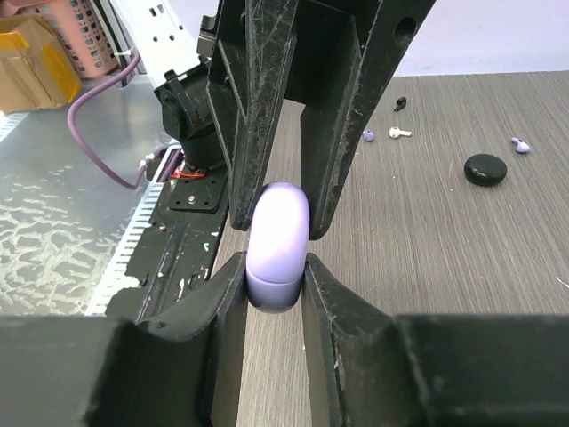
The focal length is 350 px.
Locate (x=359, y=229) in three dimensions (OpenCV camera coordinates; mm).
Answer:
(96, 14, 419)

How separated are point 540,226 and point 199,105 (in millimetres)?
417

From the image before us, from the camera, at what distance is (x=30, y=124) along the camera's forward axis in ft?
2.158

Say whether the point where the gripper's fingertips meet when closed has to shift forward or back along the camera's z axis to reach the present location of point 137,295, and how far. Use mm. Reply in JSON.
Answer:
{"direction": "forward", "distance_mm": 238}

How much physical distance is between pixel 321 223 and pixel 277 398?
239 millimetres

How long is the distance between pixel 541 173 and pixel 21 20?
0.863 metres

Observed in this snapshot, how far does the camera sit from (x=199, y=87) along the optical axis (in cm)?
40.4

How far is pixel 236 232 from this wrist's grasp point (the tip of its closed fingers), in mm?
292

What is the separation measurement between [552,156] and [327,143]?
1.591 ft

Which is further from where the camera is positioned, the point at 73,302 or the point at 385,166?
the point at 385,166

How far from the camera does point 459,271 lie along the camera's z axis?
1.209 feet

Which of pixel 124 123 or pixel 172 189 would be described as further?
pixel 124 123

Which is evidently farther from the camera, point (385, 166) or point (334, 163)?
point (385, 166)

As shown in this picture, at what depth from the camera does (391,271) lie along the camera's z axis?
0.377 m

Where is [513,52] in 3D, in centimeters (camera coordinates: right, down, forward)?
(42.2, -29.7, 62.4)

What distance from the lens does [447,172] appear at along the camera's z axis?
0.465 m

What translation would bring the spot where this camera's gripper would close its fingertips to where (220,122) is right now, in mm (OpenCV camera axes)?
(-24, -60, 5)

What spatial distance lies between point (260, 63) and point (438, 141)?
1.525ft

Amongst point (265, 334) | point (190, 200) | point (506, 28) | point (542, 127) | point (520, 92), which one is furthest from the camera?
point (506, 28)

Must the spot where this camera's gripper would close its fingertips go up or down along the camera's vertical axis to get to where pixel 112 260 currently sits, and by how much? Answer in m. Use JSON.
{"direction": "down", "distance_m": 0.034}

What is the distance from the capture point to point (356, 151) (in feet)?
1.679

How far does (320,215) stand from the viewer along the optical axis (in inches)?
5.08

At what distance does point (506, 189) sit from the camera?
434mm

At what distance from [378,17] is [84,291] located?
0.413 metres

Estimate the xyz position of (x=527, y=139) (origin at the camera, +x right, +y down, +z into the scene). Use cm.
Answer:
(35.1, -11.1, 49.0)

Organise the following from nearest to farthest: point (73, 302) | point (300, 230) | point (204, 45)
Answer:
point (300, 230)
point (204, 45)
point (73, 302)

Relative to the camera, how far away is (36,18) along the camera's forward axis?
24.59 inches
